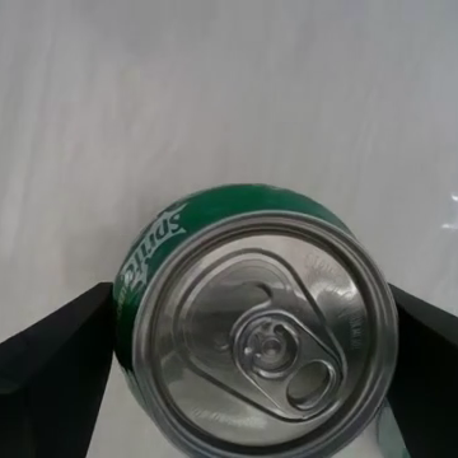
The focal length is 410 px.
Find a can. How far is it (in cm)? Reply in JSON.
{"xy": [258, 319], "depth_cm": 8.7}
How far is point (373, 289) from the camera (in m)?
0.088
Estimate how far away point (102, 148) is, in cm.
21.7
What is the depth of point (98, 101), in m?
0.215
